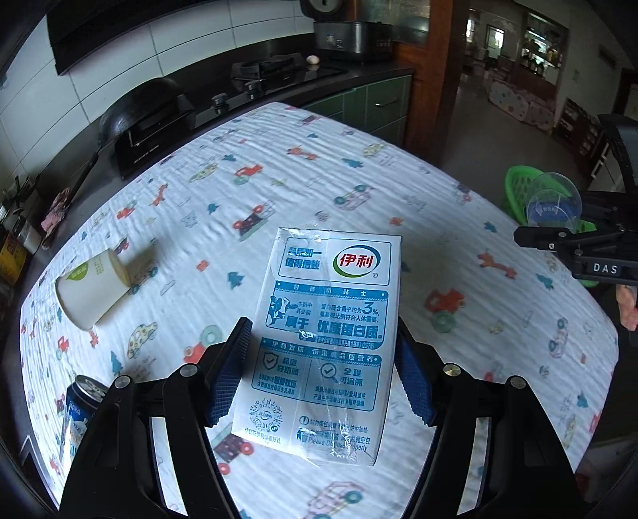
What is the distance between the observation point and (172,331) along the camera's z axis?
19.1cm

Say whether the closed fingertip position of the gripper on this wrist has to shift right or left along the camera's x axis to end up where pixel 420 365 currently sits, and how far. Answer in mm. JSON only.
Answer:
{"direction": "right", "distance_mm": 35}

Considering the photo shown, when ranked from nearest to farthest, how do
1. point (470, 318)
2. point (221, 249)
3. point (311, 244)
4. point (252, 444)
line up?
1. point (311, 244)
2. point (252, 444)
3. point (470, 318)
4. point (221, 249)

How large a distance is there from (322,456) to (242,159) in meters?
0.358

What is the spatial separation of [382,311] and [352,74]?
817 mm

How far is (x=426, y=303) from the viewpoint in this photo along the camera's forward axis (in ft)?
0.641

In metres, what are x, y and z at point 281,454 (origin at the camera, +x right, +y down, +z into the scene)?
(-0.029, 0.142, 0.135)

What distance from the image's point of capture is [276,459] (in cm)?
13.3

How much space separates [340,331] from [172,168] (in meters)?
0.402

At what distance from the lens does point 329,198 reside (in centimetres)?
27.1

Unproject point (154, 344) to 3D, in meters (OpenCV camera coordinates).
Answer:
(-0.158, 0.082, 0.184)

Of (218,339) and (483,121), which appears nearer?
(218,339)

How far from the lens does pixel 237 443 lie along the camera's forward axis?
0.139 m

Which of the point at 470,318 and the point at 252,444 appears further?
the point at 470,318

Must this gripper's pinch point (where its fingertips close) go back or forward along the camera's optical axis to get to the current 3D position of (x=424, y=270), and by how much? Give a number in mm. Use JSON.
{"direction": "forward", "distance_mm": 82}

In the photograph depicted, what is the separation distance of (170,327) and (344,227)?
0.198 metres

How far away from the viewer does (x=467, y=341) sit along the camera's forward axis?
17.2 centimetres

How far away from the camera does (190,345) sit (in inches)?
7.23

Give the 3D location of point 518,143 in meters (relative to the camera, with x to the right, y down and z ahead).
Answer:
(2.205, -1.275, 1.851)

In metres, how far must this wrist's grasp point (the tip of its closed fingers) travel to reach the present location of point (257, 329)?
0.039

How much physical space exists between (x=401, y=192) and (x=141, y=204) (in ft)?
1.221

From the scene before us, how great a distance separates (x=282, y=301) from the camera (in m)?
0.108

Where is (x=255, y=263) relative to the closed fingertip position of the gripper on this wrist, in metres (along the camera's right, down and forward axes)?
(-0.062, -0.029, 0.097)

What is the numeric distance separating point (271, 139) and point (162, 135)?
359mm

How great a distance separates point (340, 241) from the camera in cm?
11.5

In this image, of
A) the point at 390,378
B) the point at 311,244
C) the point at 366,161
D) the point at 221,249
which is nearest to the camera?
the point at 390,378
